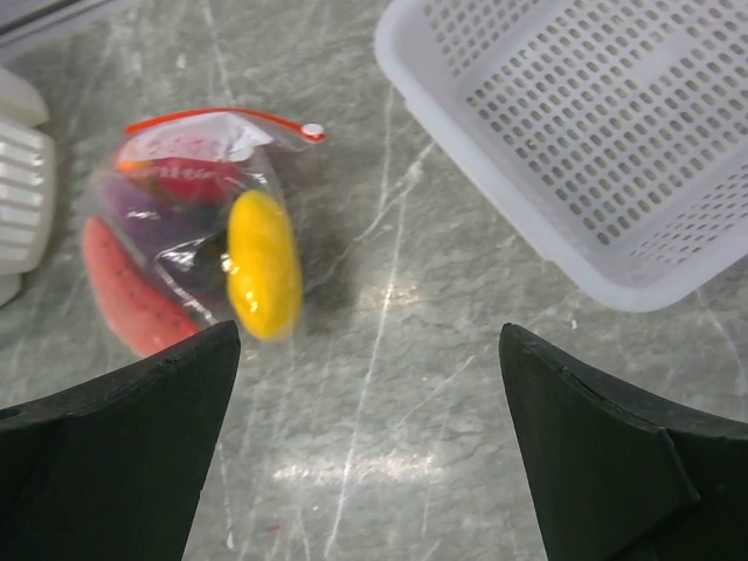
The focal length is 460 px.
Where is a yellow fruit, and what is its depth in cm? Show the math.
Position in the image: (263, 271)
Edge pixels: (260, 191), (267, 339)
Apparent span = sqrt((267 - 260)**2 + (339 - 191)**2) = 148 px
Actual span ~ 11.5 cm
Distance from the camera = focal length * actual span / apparent span = 460 * 11.5 / 148 = 35.7 cm
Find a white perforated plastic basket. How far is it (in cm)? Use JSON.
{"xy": [593, 116], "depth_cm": 36.7}
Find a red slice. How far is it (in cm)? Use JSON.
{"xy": [142, 316], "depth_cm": 36.2}
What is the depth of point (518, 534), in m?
0.364
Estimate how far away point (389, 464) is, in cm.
39.7
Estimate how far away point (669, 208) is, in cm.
34.3
